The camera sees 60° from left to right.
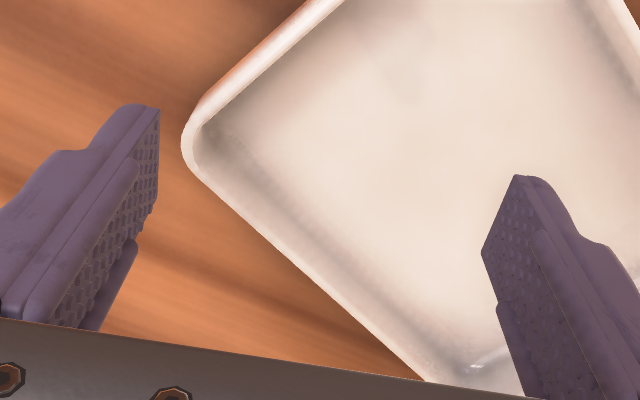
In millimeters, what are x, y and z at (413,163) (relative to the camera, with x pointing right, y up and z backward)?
(34, 13, -203)

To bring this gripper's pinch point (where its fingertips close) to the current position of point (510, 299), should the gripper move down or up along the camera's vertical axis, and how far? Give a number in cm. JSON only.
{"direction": "down", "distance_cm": 2.9}

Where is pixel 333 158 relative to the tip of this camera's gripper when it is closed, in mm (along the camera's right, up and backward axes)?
(2, 11, -50)

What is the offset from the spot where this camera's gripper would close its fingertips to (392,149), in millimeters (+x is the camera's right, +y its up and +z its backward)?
(23, 14, -47)

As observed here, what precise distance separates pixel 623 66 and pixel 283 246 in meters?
0.127

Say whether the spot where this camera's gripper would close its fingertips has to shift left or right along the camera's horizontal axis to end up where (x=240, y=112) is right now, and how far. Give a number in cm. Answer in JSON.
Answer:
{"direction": "left", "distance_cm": 3.1}

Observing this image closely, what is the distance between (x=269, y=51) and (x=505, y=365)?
178 mm

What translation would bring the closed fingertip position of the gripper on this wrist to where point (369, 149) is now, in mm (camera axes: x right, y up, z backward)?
(15, 14, -47)

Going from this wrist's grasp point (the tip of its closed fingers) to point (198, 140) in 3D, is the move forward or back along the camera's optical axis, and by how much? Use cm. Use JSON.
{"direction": "forward", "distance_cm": 3.0}

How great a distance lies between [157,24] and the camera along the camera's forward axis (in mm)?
182

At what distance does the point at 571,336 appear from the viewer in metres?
0.109

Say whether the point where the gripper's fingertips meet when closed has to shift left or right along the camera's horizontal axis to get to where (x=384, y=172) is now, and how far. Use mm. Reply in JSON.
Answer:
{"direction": "right", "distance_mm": 21}

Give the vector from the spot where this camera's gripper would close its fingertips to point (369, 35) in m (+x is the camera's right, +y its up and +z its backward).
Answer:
(0.013, 0.049, -0.025)

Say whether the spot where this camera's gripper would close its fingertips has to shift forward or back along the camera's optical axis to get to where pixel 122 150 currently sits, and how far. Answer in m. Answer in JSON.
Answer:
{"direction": "back", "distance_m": 0.033}

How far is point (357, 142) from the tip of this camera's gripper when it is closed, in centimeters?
5.0

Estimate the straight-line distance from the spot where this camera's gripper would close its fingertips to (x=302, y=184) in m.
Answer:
0.057

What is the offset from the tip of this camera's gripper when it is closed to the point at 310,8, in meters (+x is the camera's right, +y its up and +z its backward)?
(-0.006, 0.050, -0.002)

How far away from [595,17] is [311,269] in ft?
0.406

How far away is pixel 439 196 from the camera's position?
21.1 cm

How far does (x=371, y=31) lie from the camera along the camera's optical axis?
0.178m
